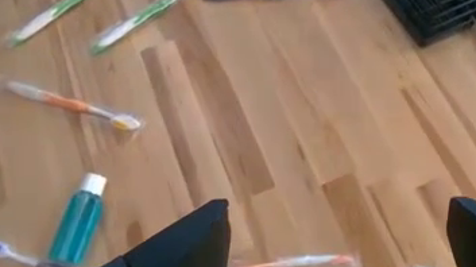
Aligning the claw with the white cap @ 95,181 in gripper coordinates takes 0.23 m to the left and 0.15 m down.
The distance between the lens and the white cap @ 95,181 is 0.46 m.
